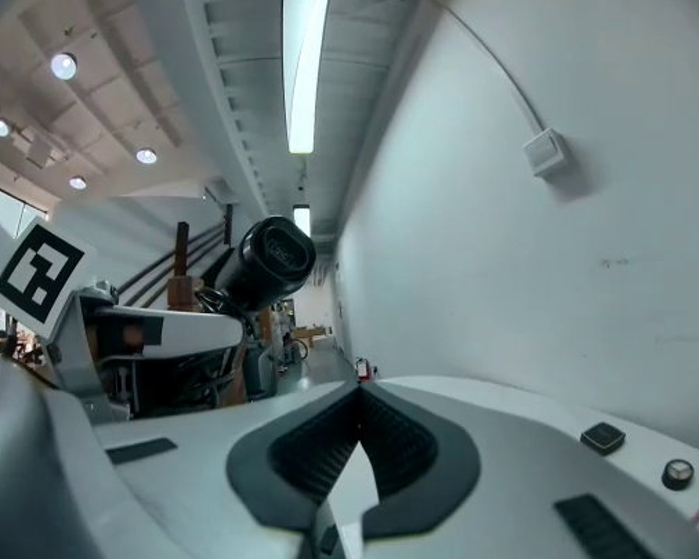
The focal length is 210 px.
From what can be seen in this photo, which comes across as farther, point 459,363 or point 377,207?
point 377,207

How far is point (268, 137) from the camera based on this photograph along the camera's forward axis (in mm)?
1678

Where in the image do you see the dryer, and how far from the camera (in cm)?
(267, 261), 17.0 cm

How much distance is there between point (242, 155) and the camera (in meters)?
1.73

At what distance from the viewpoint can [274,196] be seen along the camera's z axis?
2.73 m

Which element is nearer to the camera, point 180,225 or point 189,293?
point 189,293

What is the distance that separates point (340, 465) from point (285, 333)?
13.424 ft

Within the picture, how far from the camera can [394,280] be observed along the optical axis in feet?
4.43

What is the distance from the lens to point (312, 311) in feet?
14.22

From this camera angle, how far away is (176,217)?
10.091ft

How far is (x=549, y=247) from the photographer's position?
0.36 metres

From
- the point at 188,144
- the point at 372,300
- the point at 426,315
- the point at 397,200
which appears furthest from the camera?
the point at 188,144

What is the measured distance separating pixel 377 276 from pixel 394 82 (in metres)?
1.42

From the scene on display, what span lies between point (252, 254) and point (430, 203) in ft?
2.89

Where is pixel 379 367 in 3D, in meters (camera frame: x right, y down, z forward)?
(0.268, 0.812, 1.820)

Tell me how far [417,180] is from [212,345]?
106.0cm

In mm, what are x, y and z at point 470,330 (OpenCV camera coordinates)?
(423, 182, 659)

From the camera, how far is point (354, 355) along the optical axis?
9.983 feet
